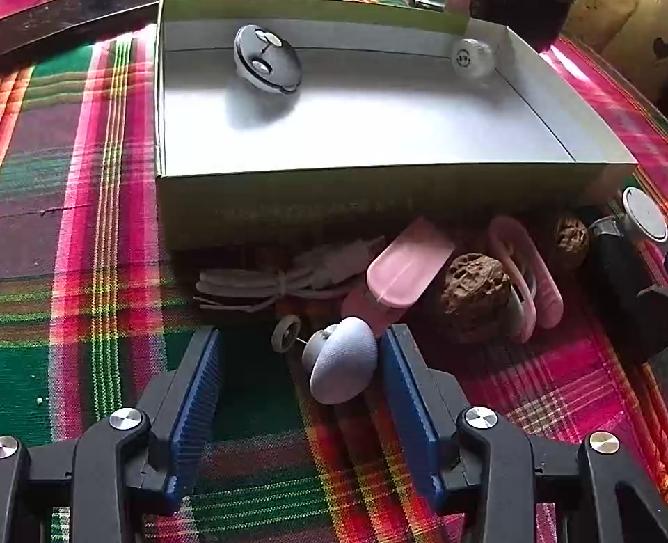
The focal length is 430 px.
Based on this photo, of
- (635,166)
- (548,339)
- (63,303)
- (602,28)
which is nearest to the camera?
(63,303)

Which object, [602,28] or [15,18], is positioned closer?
[15,18]

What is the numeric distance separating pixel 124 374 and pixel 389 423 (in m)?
0.081

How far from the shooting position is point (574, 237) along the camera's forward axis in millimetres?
160

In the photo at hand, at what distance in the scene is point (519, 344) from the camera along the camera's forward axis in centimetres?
15.2

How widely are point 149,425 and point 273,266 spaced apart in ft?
0.266

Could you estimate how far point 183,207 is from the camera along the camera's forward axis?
0.411 ft

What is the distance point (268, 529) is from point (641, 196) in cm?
21.9

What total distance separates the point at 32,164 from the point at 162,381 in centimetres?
12.9

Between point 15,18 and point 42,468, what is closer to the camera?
point 42,468

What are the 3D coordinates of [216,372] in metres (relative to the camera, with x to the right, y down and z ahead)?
(-0.031, 0.028, 0.110)

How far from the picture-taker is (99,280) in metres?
0.130

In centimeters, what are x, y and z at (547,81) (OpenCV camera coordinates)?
(14.4, -12.1, 23.9)

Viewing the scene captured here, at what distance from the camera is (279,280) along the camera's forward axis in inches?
5.38

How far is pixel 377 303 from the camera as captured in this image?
0.122m

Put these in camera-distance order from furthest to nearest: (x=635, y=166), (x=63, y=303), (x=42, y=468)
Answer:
(x=635, y=166)
(x=63, y=303)
(x=42, y=468)

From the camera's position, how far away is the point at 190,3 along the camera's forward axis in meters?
0.190

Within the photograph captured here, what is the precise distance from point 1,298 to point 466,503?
149mm

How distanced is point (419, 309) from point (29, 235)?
0.148 m

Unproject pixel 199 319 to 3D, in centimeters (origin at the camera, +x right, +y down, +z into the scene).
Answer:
(-4.2, 1.6, 13.2)

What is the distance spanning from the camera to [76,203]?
14.4cm

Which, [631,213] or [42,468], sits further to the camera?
[631,213]

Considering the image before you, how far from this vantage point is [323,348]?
0.113 meters
